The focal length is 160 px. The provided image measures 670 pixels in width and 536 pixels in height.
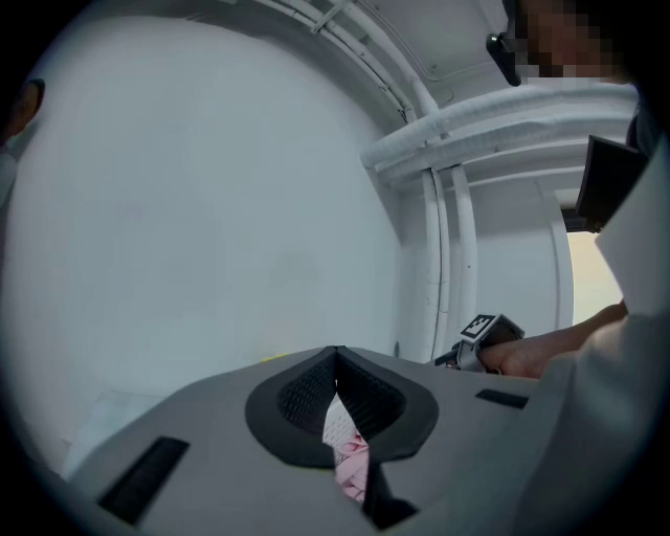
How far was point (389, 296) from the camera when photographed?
1.053 m

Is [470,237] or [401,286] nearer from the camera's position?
[470,237]

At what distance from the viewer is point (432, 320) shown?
75.4cm

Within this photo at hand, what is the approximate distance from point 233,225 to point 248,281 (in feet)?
0.618

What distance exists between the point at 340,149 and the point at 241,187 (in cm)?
63.9

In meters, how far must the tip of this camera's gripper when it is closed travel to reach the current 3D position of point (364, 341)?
0.853

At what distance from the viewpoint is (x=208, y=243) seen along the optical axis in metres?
0.402

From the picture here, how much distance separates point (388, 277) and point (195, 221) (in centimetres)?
106.0

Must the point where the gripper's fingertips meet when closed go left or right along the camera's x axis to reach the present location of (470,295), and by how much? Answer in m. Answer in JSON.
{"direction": "right", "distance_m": 0.659}

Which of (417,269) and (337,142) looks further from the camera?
(417,269)

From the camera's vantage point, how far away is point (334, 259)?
729mm

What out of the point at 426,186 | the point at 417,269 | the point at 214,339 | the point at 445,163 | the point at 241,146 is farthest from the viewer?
the point at 417,269

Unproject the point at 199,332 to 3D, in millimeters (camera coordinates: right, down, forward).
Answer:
(-407, 191, 369)

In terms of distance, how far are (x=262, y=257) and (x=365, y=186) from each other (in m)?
0.773

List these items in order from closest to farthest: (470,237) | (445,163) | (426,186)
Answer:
(470,237)
(445,163)
(426,186)

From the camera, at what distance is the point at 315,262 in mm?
660

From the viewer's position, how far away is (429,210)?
2.825ft

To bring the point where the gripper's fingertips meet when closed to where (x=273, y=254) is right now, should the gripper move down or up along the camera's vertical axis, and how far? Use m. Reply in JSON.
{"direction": "up", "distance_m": 0.103}

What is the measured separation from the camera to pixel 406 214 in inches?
47.52

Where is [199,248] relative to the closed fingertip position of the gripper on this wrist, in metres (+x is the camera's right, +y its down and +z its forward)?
(-0.412, -0.113, 0.274)

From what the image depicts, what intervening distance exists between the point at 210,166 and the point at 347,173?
673mm

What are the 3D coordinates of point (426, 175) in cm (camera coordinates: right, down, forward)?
(61.3, -62.8, 88.4)

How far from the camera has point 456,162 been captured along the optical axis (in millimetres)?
709

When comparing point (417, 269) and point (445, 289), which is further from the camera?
point (417, 269)

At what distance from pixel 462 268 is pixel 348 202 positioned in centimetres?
69.6

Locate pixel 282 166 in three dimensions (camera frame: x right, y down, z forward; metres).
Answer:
(-0.216, -0.416, 0.562)

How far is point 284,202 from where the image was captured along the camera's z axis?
1.872ft
